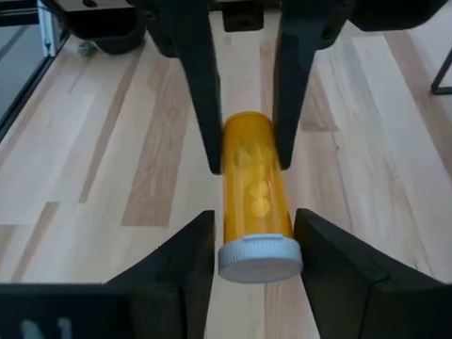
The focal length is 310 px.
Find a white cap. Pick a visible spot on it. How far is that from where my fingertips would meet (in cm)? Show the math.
Where the fingertips would meet: at (256, 223), depth ≈ 10.9 cm
White cap: at (260, 259), depth ≈ 8.7 cm
Forward = object depth - fingertip depth = 8.7 - 10.9 = -2.2 cm
Right of the fingertips ≈ -0.1 cm
Down from the fingertips ≈ 0.6 cm
Distance = sqrt(forward^2 + right^2 + down^2) = sqrt((-2.2)^2 + (-0.1)^2 + 0.6^2) = 2.3 cm
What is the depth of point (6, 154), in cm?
35.9
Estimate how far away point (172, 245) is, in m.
0.076
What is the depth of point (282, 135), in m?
0.120
